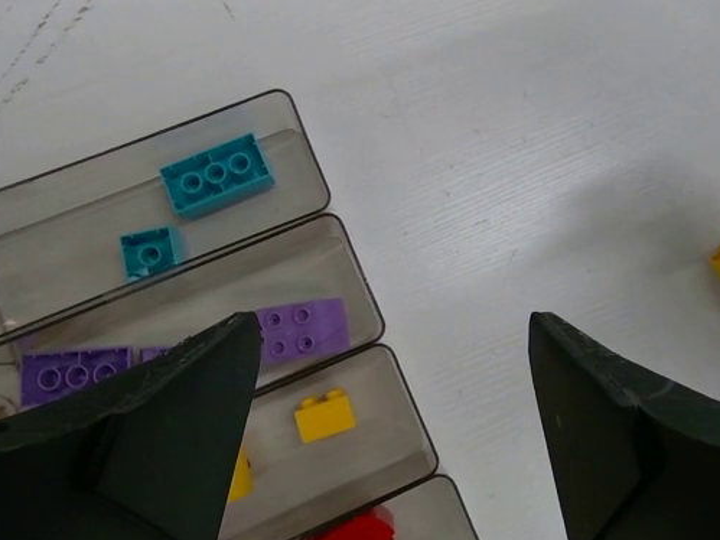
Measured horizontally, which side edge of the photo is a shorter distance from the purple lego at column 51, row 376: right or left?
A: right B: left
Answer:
B: left
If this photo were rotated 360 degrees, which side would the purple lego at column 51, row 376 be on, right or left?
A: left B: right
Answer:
A: left
